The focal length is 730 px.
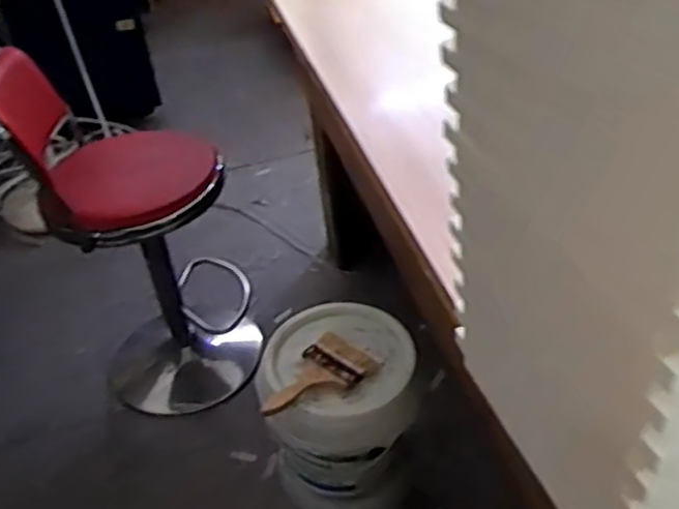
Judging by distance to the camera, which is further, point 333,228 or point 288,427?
point 333,228

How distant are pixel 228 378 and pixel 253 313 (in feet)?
0.808

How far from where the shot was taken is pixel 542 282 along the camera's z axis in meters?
0.640

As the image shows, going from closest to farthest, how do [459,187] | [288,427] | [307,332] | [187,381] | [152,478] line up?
[459,187] < [288,427] < [307,332] < [152,478] < [187,381]

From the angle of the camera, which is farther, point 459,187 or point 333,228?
point 333,228

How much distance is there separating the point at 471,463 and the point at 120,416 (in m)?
0.815

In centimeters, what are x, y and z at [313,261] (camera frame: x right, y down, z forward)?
(-7.7, 2.0, 214.3)

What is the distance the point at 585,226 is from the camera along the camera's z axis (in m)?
0.610

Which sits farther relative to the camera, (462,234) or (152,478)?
(152,478)

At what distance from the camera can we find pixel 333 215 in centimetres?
195.0

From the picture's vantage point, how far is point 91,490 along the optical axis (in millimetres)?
1572

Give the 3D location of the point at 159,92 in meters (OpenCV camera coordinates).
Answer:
(-0.654, -0.591, 2.703)

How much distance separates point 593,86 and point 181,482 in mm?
1331

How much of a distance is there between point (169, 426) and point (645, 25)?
1.442 meters

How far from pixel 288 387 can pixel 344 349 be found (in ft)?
0.425

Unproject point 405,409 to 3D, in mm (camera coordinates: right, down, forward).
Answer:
(102, 240, 1130)

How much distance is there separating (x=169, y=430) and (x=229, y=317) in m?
0.436

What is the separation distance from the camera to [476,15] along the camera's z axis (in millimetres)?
487

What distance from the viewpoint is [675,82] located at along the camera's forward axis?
0.534 m

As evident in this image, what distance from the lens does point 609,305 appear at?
625 millimetres

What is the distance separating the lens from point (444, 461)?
1.681 metres

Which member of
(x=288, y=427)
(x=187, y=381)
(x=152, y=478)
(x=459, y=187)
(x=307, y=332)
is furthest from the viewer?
(x=187, y=381)

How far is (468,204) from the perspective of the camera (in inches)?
23.83
